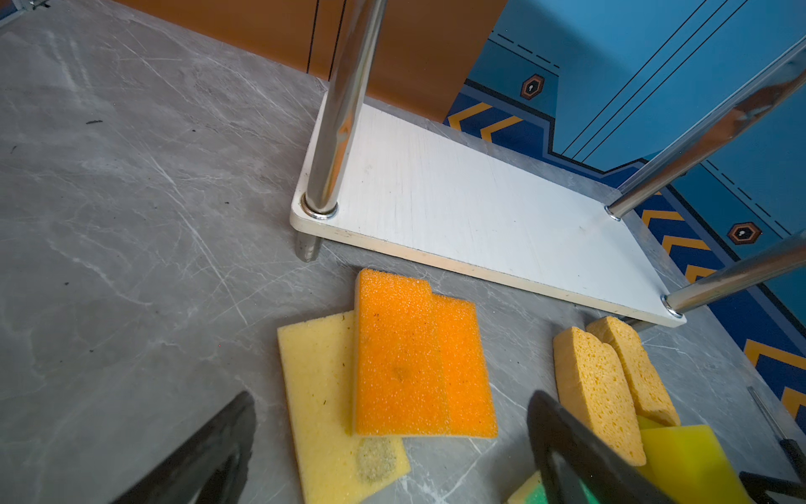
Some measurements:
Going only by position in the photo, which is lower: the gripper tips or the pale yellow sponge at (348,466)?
The pale yellow sponge at (348,466)
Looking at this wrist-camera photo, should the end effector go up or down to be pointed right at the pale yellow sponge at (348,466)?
Down
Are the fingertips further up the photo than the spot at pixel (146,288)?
No
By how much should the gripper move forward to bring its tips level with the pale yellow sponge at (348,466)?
1.6 inches
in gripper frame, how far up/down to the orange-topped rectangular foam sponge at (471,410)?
Down by 5.1 inches
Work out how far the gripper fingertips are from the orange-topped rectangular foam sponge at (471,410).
6.8 inches
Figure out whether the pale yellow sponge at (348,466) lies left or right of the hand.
Left
